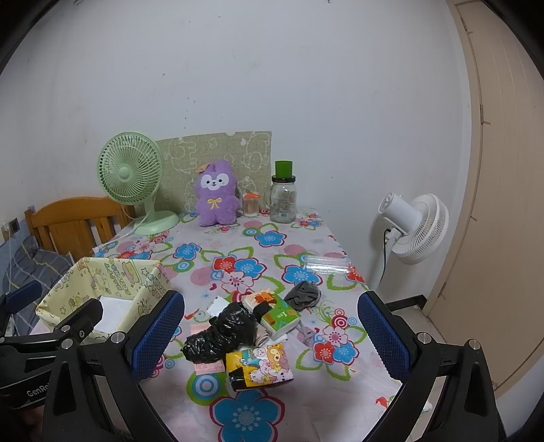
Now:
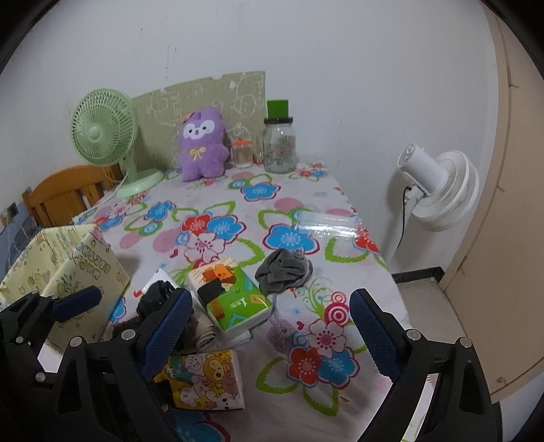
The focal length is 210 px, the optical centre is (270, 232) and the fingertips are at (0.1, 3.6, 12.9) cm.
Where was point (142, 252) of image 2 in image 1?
[182, 285]
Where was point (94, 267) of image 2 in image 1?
[159, 294]
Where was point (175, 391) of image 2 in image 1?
[246, 374]
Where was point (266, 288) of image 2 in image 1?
[292, 307]
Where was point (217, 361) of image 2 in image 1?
[275, 349]
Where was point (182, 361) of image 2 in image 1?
[251, 353]
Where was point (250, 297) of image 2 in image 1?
[287, 311]
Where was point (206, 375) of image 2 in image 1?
[269, 359]
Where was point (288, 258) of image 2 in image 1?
[308, 286]
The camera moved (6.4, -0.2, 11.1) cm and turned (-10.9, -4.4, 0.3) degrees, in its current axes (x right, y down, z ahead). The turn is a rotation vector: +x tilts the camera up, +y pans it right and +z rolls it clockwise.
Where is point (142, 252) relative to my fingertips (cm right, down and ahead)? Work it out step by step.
Match in image 1: (182, 285)
Lens distortion: too large to triangulate
Estimated depth ≈ 29.2 cm
Right of the camera ≈ -20.5 cm
Down from the camera ≈ 3.1 cm
Offset = (right, down, depth) - fingertips = (-20.5, 3.1, 29.2) - (0.1, 3.6, 12.9) = (-20.6, -0.5, 16.3) cm
Between the fingers? no
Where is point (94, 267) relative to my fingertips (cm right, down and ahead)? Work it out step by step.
Match in image 1: (159, 294)
Lens distortion: too large to triangulate
Estimated depth ≈ 17.5 cm
Right of the camera ≈ -20.2 cm
Down from the camera ≈ 3.9 cm
Offset = (right, down, depth) - fingertips = (-20.2, 3.9, 17.5) - (0.1, 3.6, 12.9) = (-20.3, 0.3, 4.6) cm
Between the fingers? no
